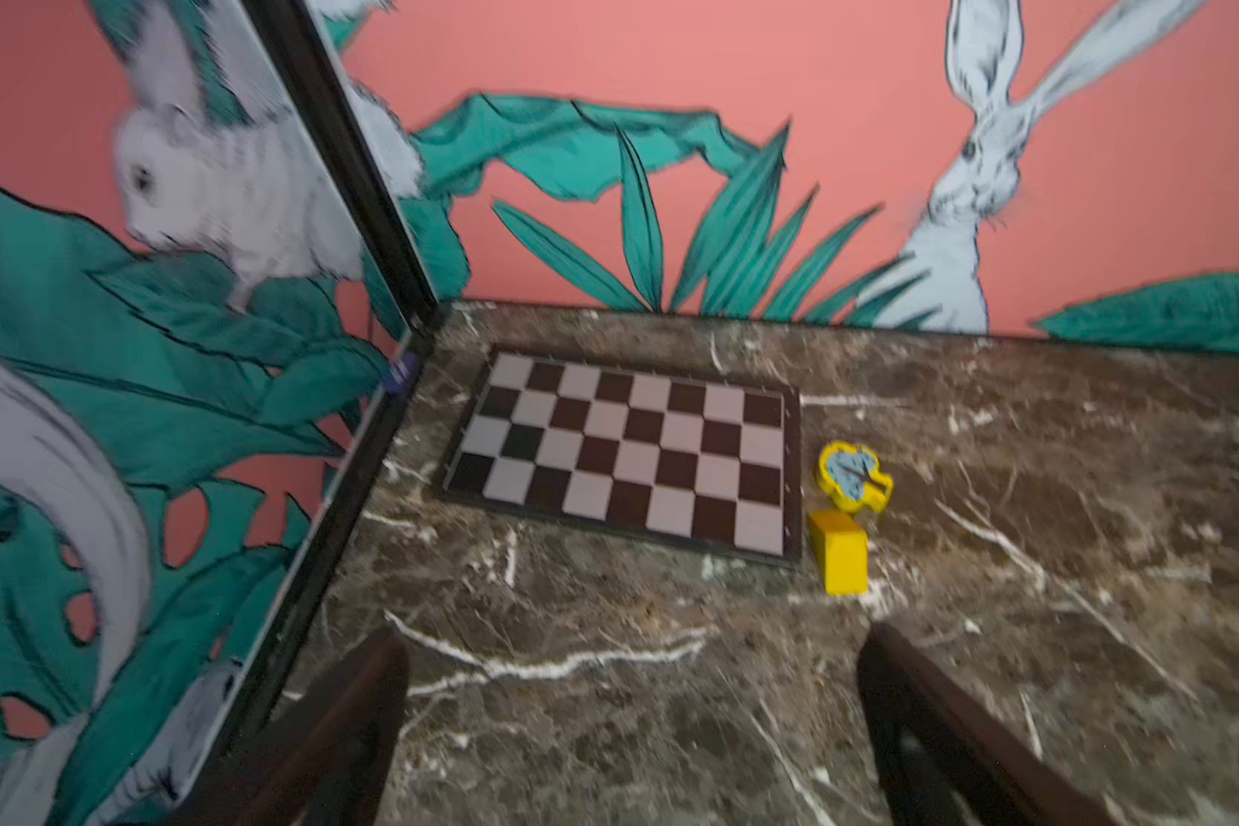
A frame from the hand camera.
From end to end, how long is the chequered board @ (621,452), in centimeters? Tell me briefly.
Probably 27.7cm.
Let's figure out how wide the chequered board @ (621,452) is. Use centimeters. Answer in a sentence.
It measures about 13.5cm.
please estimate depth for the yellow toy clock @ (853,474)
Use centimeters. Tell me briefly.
Roughly 40.0cm from the viewpoint.
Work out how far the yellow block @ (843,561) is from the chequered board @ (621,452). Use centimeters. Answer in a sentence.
It's about 17.9cm.
